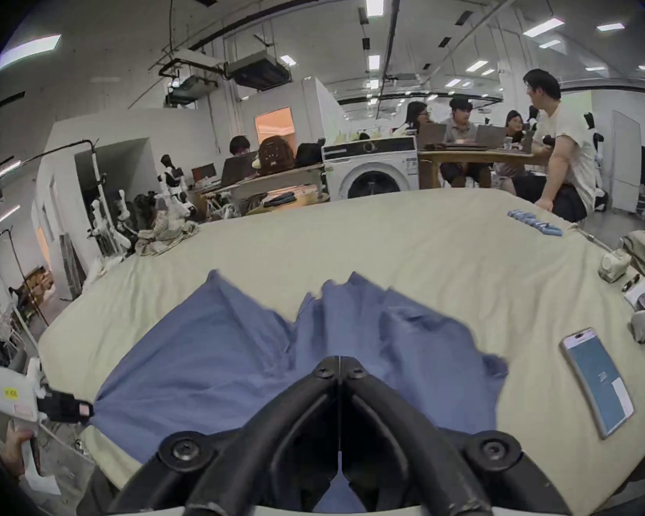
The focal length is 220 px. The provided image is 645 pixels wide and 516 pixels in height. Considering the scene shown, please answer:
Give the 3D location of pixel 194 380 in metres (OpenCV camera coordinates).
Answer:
(-0.174, 0.161, 0.238)

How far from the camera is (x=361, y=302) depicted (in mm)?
315

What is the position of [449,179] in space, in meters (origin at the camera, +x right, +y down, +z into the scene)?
(1.221, -0.777, 1.850)

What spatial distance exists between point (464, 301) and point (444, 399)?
0.17 m

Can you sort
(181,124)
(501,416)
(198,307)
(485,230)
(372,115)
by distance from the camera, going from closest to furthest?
1. (501,416)
2. (198,307)
3. (485,230)
4. (181,124)
5. (372,115)

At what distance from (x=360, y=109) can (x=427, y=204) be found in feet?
25.45

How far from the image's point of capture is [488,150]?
108.0 cm

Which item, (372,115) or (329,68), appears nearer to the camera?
(329,68)

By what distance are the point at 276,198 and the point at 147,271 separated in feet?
5.25

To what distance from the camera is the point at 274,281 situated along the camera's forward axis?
0.45m

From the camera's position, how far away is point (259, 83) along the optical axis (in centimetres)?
453.5

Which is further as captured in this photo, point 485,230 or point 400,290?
point 485,230

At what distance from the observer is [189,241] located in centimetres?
92.2

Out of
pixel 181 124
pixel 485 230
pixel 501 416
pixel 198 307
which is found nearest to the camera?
pixel 501 416

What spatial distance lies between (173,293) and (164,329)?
0.16 metres

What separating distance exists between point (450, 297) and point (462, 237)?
0.24m

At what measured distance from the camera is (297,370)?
9.38 inches

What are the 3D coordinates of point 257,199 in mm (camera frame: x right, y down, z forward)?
(-669, -593, 2169)

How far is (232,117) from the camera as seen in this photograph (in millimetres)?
5196

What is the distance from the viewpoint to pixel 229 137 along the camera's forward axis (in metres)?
5.32

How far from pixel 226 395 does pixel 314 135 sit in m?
6.52

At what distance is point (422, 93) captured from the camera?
5.96m

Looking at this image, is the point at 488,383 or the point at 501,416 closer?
the point at 501,416
